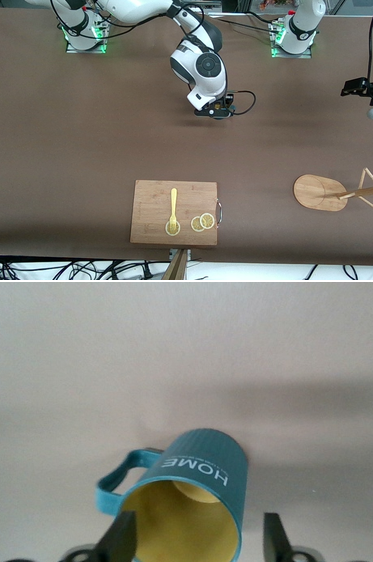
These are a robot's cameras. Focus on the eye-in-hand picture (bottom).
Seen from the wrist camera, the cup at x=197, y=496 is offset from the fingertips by 1cm to the left.
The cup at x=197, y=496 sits 29cm from the camera.
